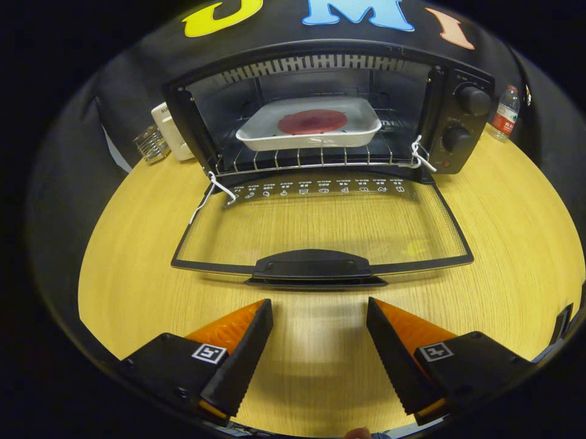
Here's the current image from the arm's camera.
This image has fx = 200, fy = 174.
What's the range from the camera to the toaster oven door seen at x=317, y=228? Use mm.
195 millimetres
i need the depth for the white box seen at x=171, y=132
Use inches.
11.3 inches
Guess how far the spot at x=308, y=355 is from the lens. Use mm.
123 millimetres
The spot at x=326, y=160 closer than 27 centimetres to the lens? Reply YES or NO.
YES
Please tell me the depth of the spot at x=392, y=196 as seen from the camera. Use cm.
20.3 centimetres
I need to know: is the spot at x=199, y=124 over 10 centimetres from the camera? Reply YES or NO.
YES
